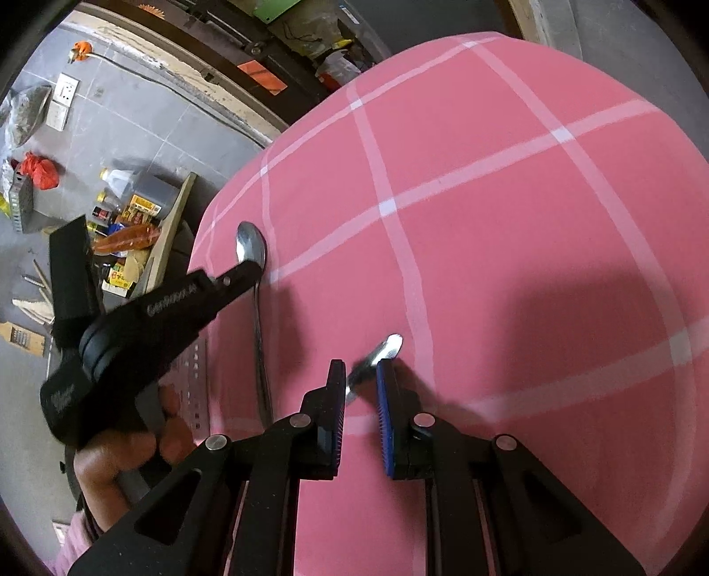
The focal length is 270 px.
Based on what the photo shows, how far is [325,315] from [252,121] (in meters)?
0.595

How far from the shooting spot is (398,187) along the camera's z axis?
12.6 centimetres

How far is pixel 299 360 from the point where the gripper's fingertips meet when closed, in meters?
0.035

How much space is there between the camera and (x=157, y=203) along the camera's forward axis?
52.1cm

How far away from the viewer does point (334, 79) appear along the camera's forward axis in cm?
103.8

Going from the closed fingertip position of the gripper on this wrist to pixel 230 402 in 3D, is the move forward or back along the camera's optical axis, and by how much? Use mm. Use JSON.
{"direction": "forward", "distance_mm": 45}

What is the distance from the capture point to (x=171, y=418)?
0.106m

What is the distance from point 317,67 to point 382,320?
5.121 ft

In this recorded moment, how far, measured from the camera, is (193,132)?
46.8 centimetres

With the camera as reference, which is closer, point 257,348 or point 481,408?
point 481,408

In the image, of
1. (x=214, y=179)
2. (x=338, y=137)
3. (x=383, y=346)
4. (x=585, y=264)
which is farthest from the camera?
(x=214, y=179)

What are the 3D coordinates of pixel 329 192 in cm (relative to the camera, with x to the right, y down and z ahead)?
(-1.6, -6.4, 15.6)

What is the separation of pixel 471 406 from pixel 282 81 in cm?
145.3

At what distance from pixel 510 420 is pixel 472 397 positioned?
17mm

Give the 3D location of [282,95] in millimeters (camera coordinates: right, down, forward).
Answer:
(-363, -1006, 1036)

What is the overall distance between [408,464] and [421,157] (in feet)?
0.430

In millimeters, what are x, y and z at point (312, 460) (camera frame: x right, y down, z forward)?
(-12, 46, 67)

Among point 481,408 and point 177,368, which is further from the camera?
point 177,368

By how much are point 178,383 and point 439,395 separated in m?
0.198

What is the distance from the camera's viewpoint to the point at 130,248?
51.8 centimetres

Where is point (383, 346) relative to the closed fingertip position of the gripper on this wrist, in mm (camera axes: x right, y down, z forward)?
(10, -16, -15)

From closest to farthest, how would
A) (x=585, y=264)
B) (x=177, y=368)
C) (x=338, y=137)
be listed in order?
(x=585, y=264) < (x=338, y=137) < (x=177, y=368)

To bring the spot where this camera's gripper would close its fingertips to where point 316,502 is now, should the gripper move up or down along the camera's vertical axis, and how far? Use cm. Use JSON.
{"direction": "down", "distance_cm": 6.7}

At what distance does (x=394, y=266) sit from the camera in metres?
0.120

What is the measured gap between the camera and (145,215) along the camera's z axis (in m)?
0.606

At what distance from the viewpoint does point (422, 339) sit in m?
0.105
